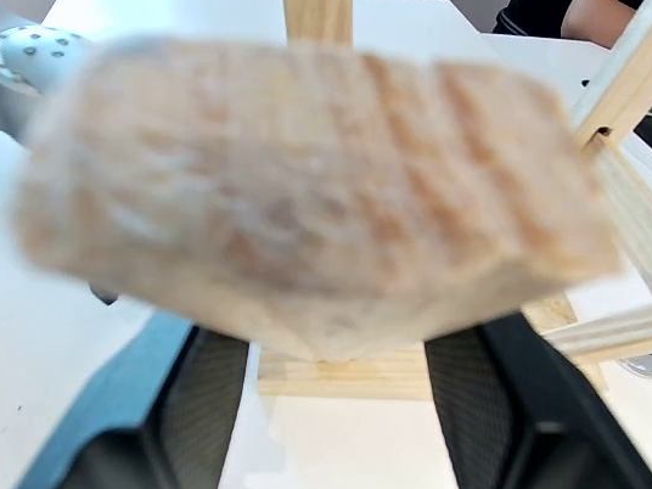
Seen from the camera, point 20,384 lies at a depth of twenty-two centimetres.
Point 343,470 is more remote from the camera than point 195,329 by fourteen centimetres.
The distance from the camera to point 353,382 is twenty-four centimetres.
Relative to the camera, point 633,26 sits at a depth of eighteen centimetres.
